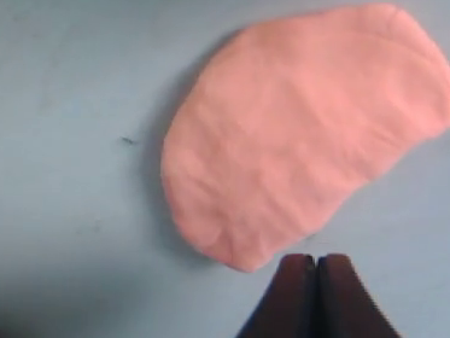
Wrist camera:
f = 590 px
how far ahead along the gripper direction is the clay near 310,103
2.2 cm

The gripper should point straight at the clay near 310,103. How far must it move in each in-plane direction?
0.1 cm left, then 3.5 cm up

